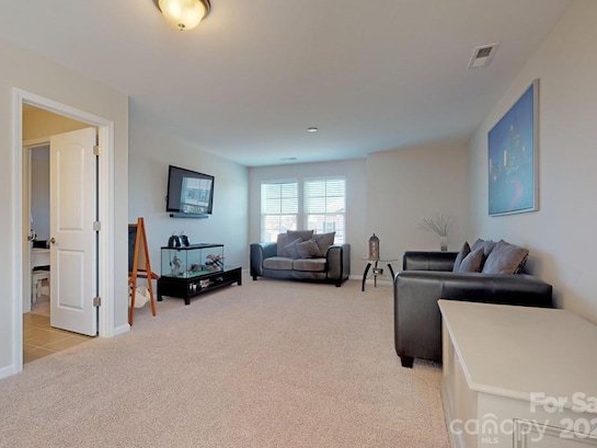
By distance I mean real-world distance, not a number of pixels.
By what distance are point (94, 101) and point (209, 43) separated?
52.4 inches

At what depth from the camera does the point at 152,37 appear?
6.53 ft

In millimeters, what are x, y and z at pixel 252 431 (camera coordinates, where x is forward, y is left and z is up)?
(1504, 236, -1057)

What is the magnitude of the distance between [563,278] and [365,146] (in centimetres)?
355

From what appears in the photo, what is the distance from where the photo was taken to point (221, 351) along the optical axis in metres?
2.45

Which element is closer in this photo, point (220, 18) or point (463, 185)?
point (220, 18)

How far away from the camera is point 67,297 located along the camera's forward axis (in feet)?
9.57

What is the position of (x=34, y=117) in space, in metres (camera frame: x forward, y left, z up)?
(3.29, 3.01, 1.21)

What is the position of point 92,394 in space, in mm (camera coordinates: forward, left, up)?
(1806, 1281, -1061)

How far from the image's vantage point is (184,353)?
2.40 m

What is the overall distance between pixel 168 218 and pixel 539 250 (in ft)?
14.3

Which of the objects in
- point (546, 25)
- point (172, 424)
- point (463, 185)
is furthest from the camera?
point (463, 185)

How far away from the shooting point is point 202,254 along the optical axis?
4.98 meters

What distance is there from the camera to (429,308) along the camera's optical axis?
2042 millimetres

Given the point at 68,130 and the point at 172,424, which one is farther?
the point at 68,130

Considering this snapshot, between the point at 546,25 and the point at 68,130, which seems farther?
the point at 68,130

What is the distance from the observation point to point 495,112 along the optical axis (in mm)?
3179

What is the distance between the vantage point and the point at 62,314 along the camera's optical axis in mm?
2942

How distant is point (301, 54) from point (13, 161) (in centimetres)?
224

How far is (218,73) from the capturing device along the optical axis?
8.16 feet

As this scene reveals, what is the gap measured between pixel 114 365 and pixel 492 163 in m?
3.97

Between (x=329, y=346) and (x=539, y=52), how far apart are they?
277 cm

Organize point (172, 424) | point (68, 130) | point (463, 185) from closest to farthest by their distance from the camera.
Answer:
point (172, 424), point (68, 130), point (463, 185)
